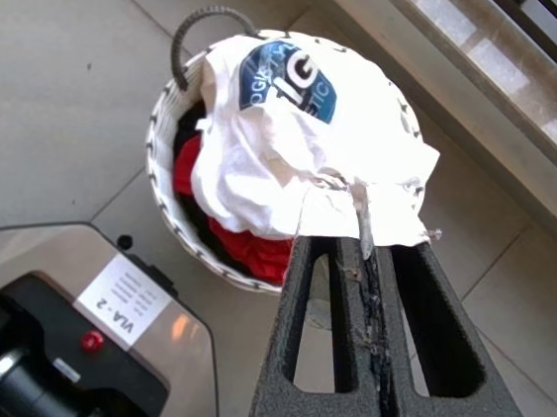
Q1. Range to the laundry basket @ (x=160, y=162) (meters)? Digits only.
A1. 0.915

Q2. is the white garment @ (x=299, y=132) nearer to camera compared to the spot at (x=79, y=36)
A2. yes

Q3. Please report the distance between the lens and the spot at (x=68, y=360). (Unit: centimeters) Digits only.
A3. 94.7

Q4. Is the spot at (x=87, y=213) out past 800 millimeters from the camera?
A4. yes

